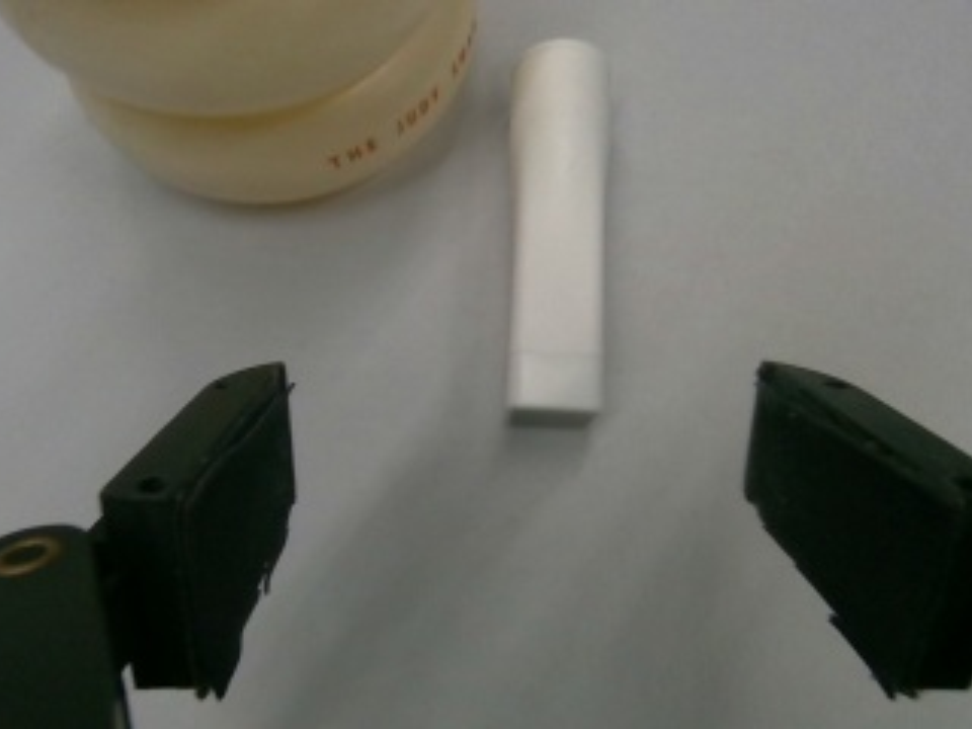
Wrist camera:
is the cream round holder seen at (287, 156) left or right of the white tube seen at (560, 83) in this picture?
left

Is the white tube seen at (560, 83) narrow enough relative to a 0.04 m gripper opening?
yes

